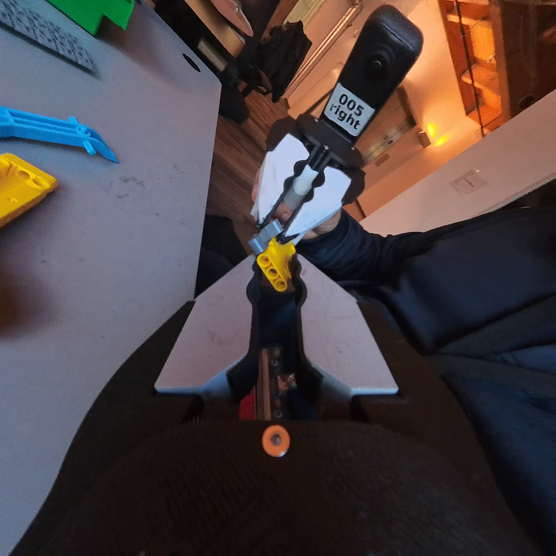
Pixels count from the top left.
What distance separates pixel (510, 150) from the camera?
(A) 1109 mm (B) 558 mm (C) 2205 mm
C
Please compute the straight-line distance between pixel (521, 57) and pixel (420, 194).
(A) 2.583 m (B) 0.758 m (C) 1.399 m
A
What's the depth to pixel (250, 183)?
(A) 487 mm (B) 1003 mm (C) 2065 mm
C
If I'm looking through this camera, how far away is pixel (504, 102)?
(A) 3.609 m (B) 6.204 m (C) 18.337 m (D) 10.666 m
A
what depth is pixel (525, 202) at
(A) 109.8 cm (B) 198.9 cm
B
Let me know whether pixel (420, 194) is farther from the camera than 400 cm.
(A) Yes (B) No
B
